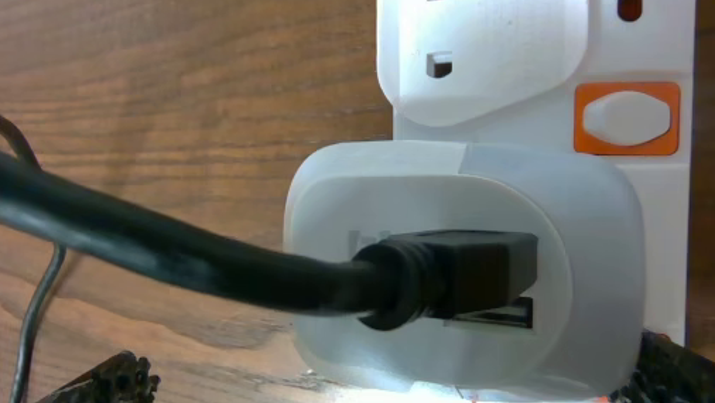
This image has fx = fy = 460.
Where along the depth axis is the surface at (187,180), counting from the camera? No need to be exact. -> ~18cm
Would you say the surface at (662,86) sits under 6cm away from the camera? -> no
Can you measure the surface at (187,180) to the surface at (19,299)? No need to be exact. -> ~13cm
